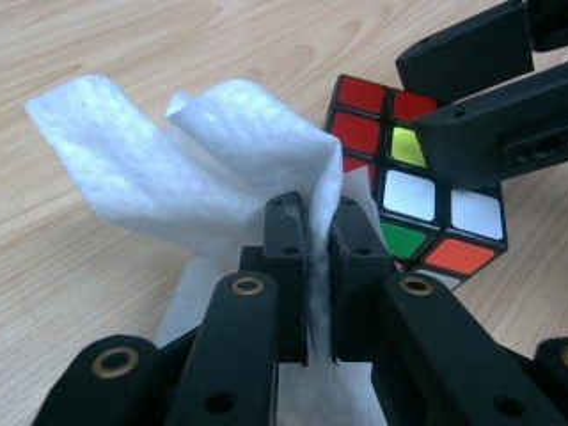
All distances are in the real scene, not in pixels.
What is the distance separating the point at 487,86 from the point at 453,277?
6.8 cm

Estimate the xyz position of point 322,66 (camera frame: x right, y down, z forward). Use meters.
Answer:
(0.022, -0.086, 0.227)

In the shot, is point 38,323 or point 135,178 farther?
point 38,323

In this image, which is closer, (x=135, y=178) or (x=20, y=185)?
(x=135, y=178)

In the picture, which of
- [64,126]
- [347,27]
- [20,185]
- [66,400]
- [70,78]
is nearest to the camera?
[66,400]

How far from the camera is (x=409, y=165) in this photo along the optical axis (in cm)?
11.5

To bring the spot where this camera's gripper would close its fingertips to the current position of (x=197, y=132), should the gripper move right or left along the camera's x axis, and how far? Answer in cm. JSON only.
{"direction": "left", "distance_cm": 2.4}

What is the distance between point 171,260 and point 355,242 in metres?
0.100

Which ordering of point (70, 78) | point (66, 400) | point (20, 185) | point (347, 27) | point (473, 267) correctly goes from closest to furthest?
point (66, 400)
point (473, 267)
point (20, 185)
point (70, 78)
point (347, 27)

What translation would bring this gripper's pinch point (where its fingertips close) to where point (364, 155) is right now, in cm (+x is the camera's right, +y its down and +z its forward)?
(1.7, -2.5, 0.1)

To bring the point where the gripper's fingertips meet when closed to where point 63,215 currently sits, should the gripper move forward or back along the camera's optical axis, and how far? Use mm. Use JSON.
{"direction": "forward", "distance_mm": 38}

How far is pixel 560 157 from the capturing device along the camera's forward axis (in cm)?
9.7

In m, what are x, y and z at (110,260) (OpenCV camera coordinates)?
(-0.066, 0.018, 0.145)

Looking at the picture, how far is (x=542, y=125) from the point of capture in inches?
3.69

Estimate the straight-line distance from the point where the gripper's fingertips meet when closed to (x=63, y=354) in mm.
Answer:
90

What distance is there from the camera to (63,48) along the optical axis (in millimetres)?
205

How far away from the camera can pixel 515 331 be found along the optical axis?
0.502ft

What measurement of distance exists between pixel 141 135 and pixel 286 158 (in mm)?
31

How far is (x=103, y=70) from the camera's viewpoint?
0.200 metres

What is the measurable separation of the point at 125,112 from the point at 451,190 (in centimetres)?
8.9

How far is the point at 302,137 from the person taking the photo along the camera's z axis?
0.253 feet

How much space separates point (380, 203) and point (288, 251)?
4.9 cm

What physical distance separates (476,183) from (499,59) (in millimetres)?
49

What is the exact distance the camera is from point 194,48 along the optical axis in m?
0.220

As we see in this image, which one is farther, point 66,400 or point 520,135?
point 520,135

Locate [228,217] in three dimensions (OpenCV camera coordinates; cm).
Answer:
(-1.3, 0.1, 8.7)

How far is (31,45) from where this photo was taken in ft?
0.666
